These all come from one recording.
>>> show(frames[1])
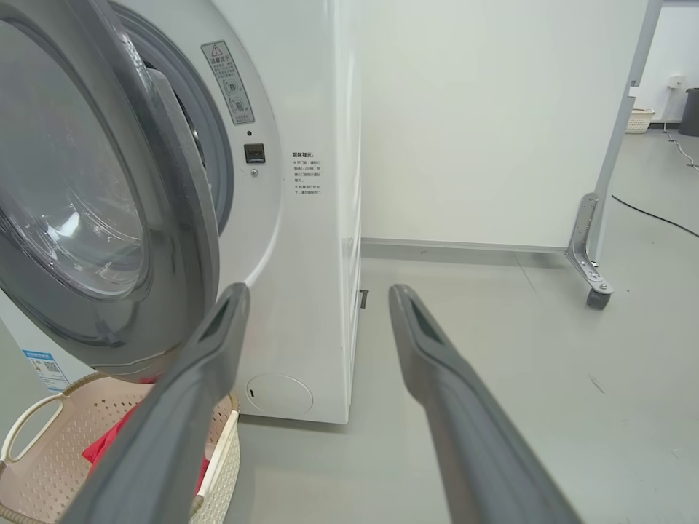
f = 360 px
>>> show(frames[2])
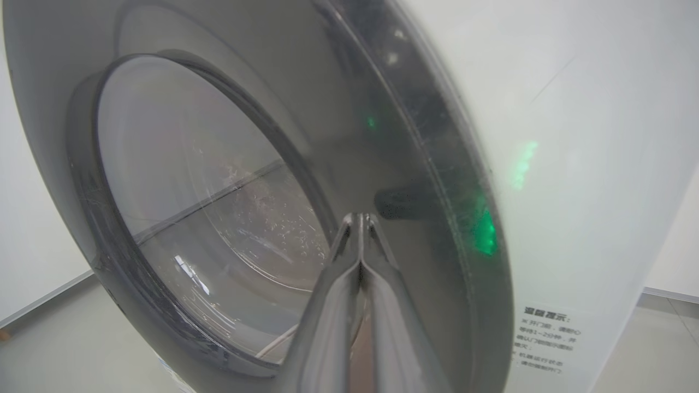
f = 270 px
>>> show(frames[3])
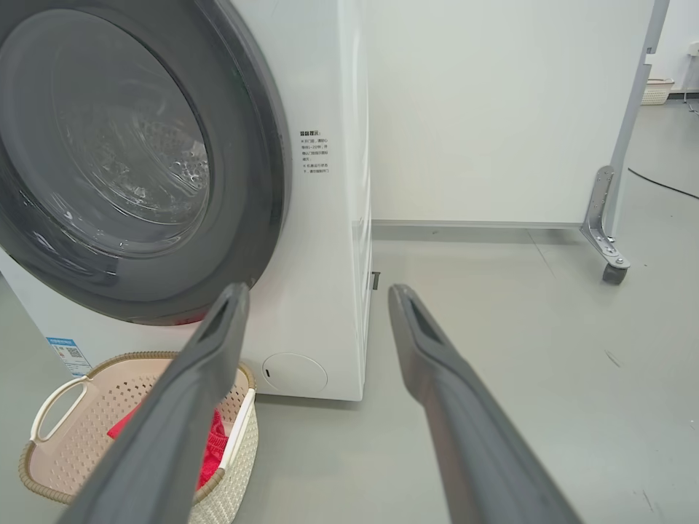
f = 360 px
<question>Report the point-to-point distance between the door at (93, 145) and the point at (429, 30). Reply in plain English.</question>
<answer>Taking depth into account, the door at (93, 145) and the point at (429, 30) are 0.688 m apart.</answer>
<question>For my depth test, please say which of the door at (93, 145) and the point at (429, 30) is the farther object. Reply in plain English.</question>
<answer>Between the point at (429, 30) and the door at (93, 145), the one that lies farther from the camera is the point at (429, 30).</answer>
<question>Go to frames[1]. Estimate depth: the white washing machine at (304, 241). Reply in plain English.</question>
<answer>In camera coordinates, the white washing machine at (304, 241) has a depth of 0.403 m.</answer>
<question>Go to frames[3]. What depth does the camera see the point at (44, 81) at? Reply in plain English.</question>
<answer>The photo places the point at (44, 81) at a depth of 0.383 m.</answer>
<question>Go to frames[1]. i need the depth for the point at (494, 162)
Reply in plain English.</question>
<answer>Looking through the camera, the point at (494, 162) is about 0.895 m away.</answer>
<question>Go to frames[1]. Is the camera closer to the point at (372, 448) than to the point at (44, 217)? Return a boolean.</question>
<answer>false</answer>
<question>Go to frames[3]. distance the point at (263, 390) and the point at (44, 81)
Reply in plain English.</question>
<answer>From the point at (263, 390) to the point at (44, 81) it is 0.519 m.</answer>
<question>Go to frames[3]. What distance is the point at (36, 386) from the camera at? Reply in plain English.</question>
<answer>The point at (36, 386) sits 0.631 m from the camera.</answer>
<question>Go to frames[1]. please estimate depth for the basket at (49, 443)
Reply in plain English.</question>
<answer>Measured from the camera, the basket at (49, 443) is 0.415 m away.</answer>
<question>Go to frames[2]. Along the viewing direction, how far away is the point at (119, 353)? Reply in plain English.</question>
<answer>From the lens, the point at (119, 353) is about 0.624 m away.</answer>
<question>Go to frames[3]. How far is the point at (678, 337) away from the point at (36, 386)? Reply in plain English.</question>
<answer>A straight line from the point at (678, 337) to the point at (36, 386) would be 1.274 m long.</answer>
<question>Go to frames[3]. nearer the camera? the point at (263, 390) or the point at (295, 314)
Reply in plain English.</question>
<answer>When the point at (263, 390) and the point at (295, 314) are compared by distance to the camera, the closer is the point at (295, 314).</answer>
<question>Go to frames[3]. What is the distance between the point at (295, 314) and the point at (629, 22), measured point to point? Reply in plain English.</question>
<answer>The straight-line distance between the point at (295, 314) and the point at (629, 22) is 0.838 m.</answer>
